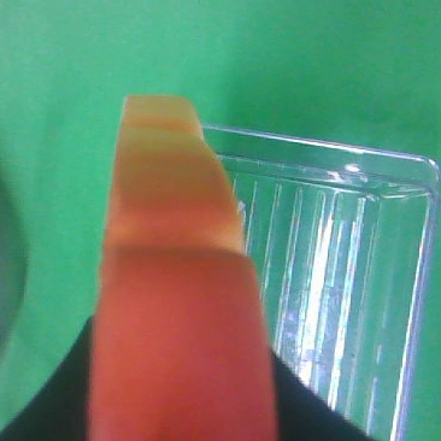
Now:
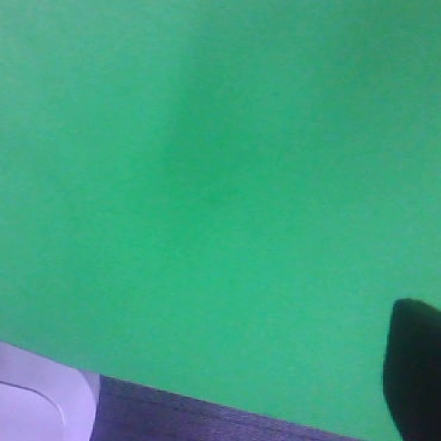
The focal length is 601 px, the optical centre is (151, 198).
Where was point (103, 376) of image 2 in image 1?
out of view
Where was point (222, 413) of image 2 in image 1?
out of view
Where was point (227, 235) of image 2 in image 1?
out of view
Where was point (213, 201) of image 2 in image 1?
out of view
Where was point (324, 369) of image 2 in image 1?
out of view
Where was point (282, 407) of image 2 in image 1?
out of view
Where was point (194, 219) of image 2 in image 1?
out of view
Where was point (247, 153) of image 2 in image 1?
out of view
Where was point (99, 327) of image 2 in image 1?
out of view
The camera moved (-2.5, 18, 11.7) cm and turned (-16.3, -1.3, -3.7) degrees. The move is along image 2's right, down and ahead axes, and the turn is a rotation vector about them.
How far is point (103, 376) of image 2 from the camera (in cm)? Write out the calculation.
Match in image 1: out of view, so can't triangulate
Depth by eye ≈ 31.0 cm
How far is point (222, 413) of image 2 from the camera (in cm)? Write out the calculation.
Match in image 1: out of view, so can't triangulate
Depth by eye ≈ 31.6 cm
